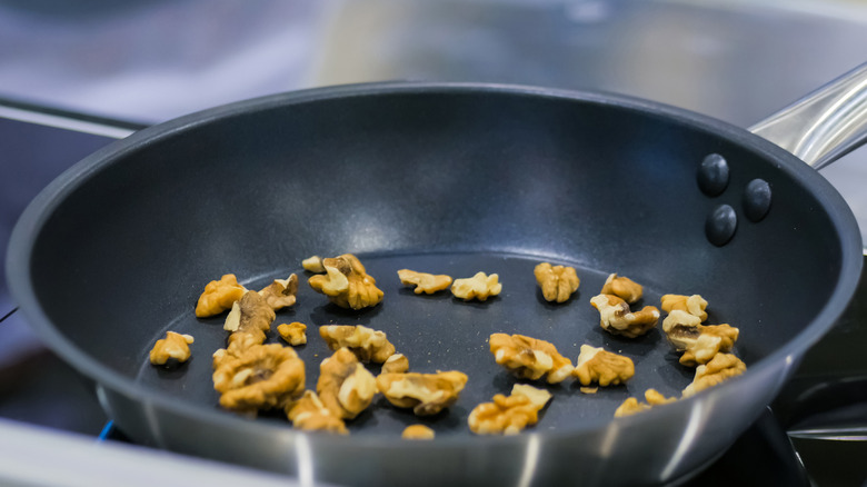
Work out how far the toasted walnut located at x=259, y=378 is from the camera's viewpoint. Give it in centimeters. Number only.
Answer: 43.5
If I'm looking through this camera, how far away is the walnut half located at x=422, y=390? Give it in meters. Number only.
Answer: 0.438
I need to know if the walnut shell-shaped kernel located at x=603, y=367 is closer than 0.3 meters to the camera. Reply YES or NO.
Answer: NO
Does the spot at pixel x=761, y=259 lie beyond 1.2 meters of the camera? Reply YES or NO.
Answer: NO
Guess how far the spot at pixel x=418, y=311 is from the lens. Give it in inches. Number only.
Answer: 20.2
